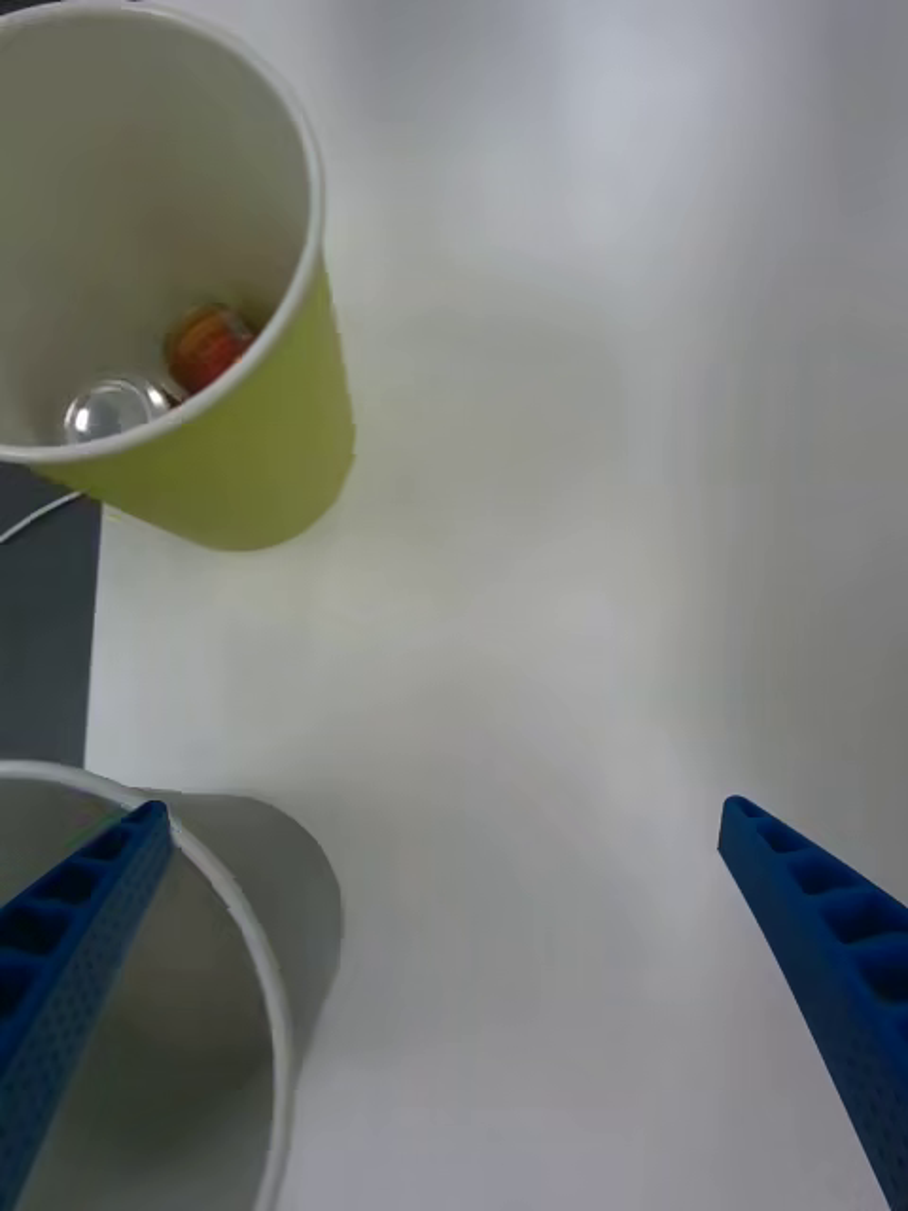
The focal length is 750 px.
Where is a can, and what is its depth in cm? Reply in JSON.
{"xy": [207, 345], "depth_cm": 46.2}
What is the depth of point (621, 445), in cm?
51.9
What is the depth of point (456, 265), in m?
0.55
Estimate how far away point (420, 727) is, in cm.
48.4
